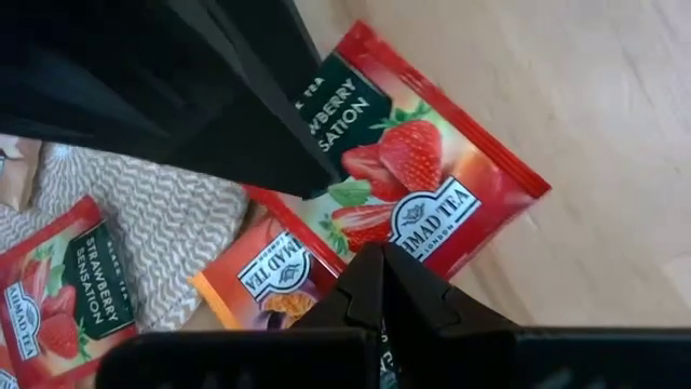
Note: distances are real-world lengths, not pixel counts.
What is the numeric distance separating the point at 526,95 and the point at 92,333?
18.2cm

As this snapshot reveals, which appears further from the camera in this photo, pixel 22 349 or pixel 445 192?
pixel 22 349

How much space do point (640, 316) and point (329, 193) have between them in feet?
0.304

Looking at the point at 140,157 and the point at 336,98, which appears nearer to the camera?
the point at 140,157

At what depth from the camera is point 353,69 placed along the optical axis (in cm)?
11.2

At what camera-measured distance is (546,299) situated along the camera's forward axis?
99 mm

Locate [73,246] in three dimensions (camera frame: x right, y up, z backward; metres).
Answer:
(-0.117, -0.022, -0.145)

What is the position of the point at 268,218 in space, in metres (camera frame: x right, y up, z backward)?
(-0.029, -0.009, -0.122)

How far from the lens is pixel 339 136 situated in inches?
4.43

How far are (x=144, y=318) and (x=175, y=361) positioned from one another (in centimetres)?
12.6

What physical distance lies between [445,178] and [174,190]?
102 mm

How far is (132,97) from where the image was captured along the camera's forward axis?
64 mm

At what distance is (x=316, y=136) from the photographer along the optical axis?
115 mm

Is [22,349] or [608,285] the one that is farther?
[22,349]

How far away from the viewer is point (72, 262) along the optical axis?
0.473ft

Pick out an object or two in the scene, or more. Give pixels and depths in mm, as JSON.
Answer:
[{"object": "paler orange sachet", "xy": [270, 275], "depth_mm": 119}]

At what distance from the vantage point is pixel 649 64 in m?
0.094

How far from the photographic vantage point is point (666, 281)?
0.091 metres
